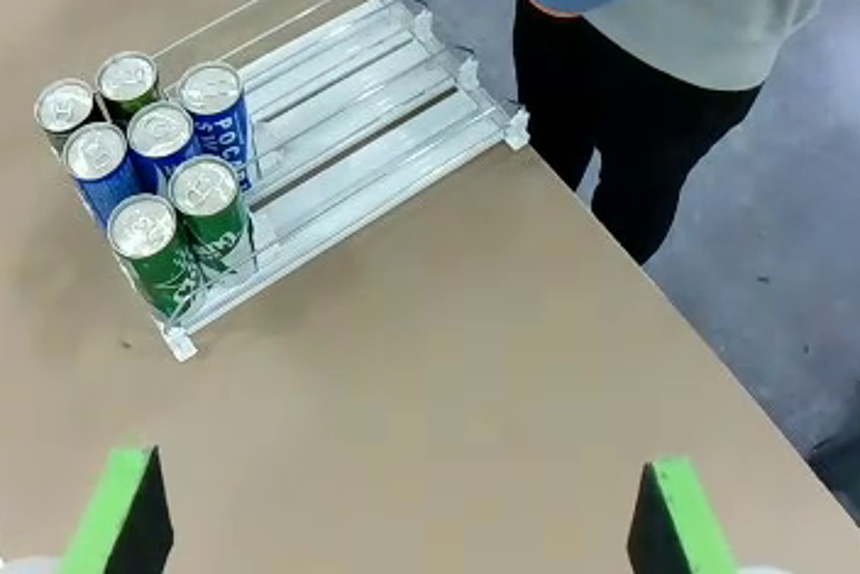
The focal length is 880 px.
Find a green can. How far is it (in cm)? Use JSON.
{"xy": [150, 243], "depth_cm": 61.9}
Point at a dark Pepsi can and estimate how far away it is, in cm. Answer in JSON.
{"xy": [160, 133], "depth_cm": 65.8}
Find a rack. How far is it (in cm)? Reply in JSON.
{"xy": [372, 108], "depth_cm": 83.1}
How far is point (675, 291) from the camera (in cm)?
172.1
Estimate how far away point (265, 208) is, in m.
0.783
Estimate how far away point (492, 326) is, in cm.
73.9
